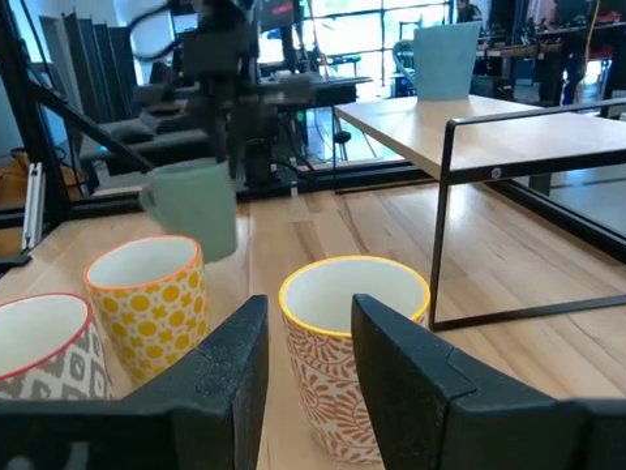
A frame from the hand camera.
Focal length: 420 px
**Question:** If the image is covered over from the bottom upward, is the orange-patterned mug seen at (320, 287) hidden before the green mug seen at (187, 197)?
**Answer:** Yes

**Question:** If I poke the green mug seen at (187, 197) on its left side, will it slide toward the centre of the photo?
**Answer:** Yes

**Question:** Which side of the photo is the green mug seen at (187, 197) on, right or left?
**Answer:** Left

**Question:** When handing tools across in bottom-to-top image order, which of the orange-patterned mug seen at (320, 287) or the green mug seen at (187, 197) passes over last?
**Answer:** The green mug

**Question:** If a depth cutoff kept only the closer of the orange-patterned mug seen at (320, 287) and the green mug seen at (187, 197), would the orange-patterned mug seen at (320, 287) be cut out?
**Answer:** No

